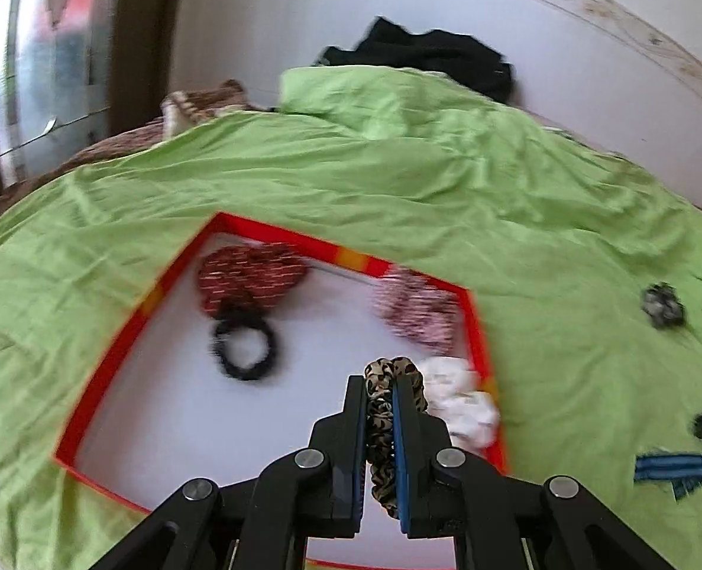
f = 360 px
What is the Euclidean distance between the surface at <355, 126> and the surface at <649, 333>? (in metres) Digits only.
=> 0.619
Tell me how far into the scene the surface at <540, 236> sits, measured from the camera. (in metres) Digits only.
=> 0.528
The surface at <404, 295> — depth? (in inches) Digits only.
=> 12.2
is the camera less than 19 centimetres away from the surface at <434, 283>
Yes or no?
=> no
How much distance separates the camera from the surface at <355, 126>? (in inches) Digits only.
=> 24.4
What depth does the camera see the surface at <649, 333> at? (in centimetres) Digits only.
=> 42.5
